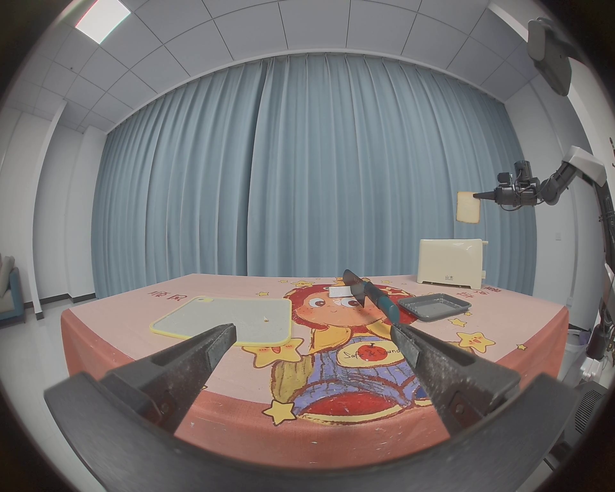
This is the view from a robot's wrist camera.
Question: Which of the two, point column 378, row 323 or point column 239, row 165, is further from the camera?
Answer: Point column 239, row 165.

Question: How far does point column 454, row 226 lie from the point of view of this shot?
Answer: 41.5 in.

Question: How far from the camera would you say point column 168, row 253 is?
Answer: 49.3 in.

Question: At what distance from the camera does point column 310, row 359 appear?
Answer: 7.4 in.

Question: From where this photo was taken, how far away is point column 377, row 259?
Answer: 44.3 in.

Question: Distance of point column 168, row 253 relative to point column 276, row 209?
Answer: 43.8 in.

Question: So how far is point column 239, row 165 from point column 454, row 226?
Answer: 69.1 in.

Question: How far apart, point to point, are point column 377, row 259 and point column 310, row 359?
Answer: 41.8 in.

